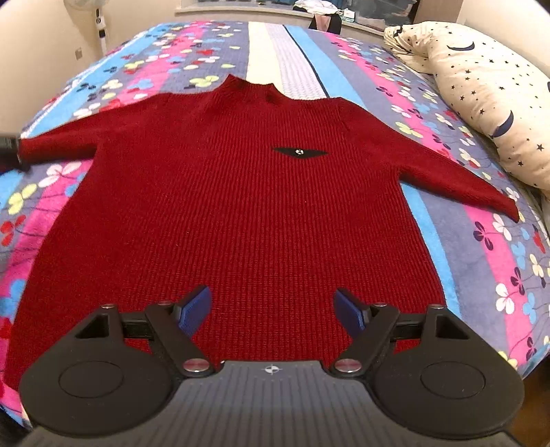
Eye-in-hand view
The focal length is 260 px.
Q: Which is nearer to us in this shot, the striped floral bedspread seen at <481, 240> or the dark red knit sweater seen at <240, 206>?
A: Of the striped floral bedspread seen at <481, 240> and the dark red knit sweater seen at <240, 206>, the lower depth value goes to the dark red knit sweater.
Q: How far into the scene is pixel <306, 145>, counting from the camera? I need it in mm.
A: The camera is separated from pixel <306, 145> by 394 mm.
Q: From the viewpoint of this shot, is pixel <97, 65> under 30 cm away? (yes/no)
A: No.
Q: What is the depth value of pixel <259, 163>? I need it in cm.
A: From the lens, pixel <259, 163> is about 35.7 cm away.
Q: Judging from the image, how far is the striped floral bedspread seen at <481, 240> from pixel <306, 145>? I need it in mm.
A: In the real scene, the striped floral bedspread seen at <481, 240> and pixel <306, 145> are separated by 366 mm, point to point.
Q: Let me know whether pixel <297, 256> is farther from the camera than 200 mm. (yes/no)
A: Yes.
